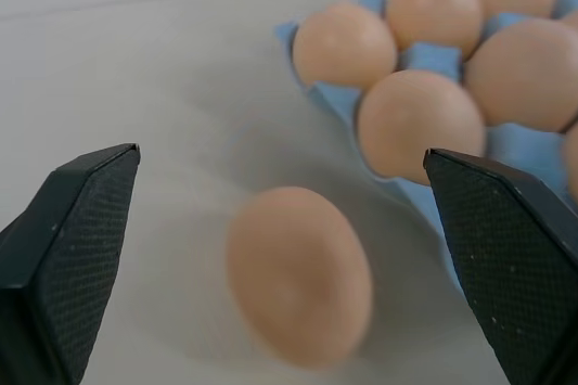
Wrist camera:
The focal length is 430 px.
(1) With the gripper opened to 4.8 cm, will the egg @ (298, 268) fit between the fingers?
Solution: Yes
